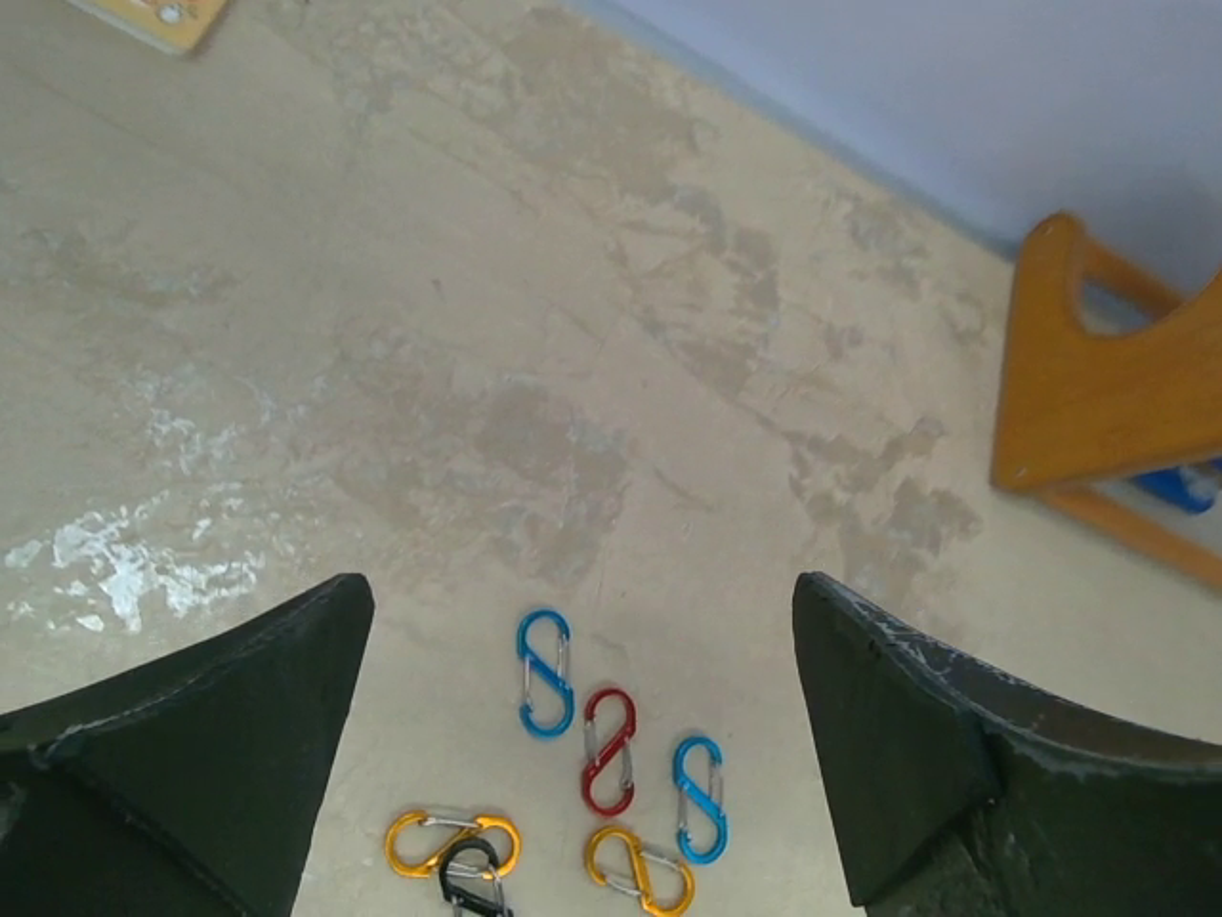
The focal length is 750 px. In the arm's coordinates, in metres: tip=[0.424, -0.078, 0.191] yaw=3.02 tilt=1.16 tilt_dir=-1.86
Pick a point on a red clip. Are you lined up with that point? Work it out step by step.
Red clip: pixel (596, 759)
Going straight down, the gripper lands at: (444, 640)
Gap right in the image ≈ 0.064 m
Gap up in the image ≈ -0.047 m
Image right, in the arm's axes = (cos(yaw), sin(yaw)) = (cos(3.02), sin(3.02)) = (-0.993, 0.121)
Image up, in the arm's axes = (-sin(yaw), cos(yaw)) = (-0.121, -0.993)
Move = gap right · image right + gap up · image up = 0.064 · (-0.993, 0.121) + (-0.047) · (-0.121, -0.993) = (-0.058, 0.054) m
Target = tip + move = (0.424, -0.078) + (-0.058, 0.054) = (0.366, -0.024) m
Length of the move = √((-0.058)² + 0.054²) = 0.079 m
Lined up (within 0.02 m)? 0.079 ≥ 0.02, so no
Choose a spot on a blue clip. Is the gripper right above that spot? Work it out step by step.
Blue clip: pixel (531, 660)
Going straight down, the gripper lands at: (444, 640)
Gap right in the image ≈ 0.035 m
Gap up in the image ≈ -0.007 m
Image right, in the arm's axes = (cos(yaw), sin(yaw)) = (cos(3.02), sin(3.02)) = (-0.993, 0.121)
Image up, in the arm's axes = (-sin(yaw), cos(yaw)) = (-0.121, -0.993)
Move = gap right · image right + gap up · image up = 0.035 · (-0.993, 0.121) + (-0.007) · (-0.121, -0.993) = (-0.034, 0.011) m
Target = tip + move = (0.424, -0.078) + (-0.034, 0.011) = (0.390, -0.067) m
Length of the move = √((-0.034)² + 0.011²) = 0.036 m
Lined up (within 0.02 m)? 0.036 ≥ 0.02, so no
